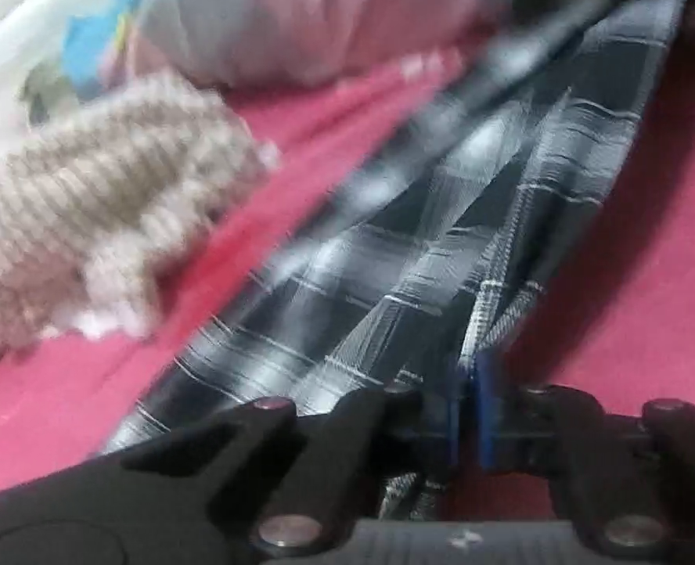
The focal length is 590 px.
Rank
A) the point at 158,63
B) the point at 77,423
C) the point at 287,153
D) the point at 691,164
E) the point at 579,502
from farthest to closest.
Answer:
1. the point at 158,63
2. the point at 287,153
3. the point at 77,423
4. the point at 691,164
5. the point at 579,502

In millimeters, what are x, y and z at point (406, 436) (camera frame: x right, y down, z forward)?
(9, 26, 97)

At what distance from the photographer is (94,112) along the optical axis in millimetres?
396

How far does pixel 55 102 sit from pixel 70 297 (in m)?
0.527

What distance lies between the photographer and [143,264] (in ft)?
1.118

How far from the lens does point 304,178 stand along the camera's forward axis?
0.359 metres

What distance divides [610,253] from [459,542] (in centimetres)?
19.4

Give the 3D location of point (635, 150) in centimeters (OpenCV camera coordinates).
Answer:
(13.7, -6.2, 25.5)

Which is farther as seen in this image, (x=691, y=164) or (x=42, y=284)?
(x=42, y=284)

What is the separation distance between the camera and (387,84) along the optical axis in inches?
15.29

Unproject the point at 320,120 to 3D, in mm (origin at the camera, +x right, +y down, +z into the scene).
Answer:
(-21, -112, 403)

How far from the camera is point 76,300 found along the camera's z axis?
0.401 metres

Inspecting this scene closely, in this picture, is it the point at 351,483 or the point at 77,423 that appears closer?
the point at 351,483

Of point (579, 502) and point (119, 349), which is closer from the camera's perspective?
point (579, 502)

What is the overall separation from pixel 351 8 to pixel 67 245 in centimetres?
24.7

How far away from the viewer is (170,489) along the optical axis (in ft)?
0.238

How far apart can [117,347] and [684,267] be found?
32.1 centimetres

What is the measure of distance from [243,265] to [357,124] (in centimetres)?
11.9

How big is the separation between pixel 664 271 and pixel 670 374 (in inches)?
1.85

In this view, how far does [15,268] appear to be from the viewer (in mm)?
362

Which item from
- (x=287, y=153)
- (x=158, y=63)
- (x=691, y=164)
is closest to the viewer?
(x=691, y=164)

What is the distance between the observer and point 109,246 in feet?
1.181

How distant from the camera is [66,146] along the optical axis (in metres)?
0.372
